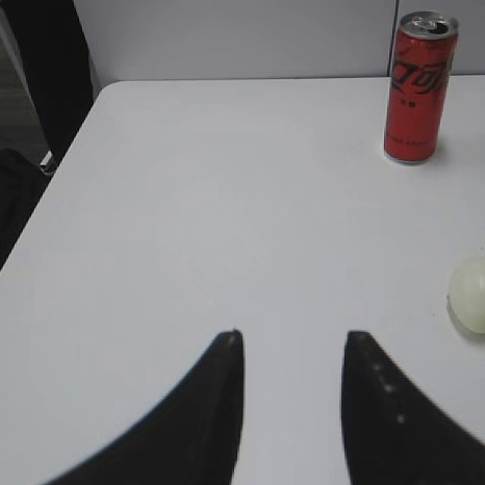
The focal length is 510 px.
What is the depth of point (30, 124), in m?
2.045
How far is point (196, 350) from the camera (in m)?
0.388
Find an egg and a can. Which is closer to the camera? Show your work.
Egg: at (480, 295), depth ≈ 35.5 cm
Can: at (423, 87), depth ≈ 46.7 cm
Comparison: 35.5 < 46.7
Closer to the camera: egg
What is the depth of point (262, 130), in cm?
58.3
